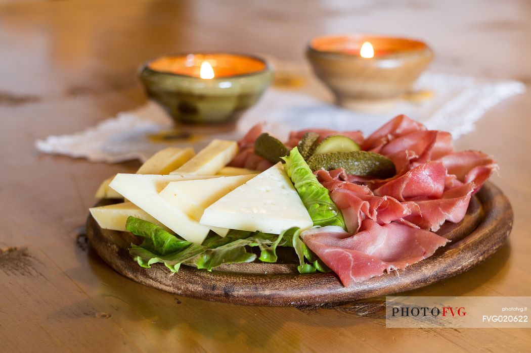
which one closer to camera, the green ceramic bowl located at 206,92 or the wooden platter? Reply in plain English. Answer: The wooden platter sits closer.
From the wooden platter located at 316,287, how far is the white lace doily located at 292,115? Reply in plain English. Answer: Close to 0.396 m.
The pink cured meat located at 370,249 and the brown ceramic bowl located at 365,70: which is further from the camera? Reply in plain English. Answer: I think the brown ceramic bowl.
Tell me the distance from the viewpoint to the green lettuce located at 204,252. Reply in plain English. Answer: The green lettuce located at 204,252 sits about 0.570 m away.
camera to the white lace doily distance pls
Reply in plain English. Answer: Close to 0.937 m.
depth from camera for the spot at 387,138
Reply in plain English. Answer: That's 0.675 m.
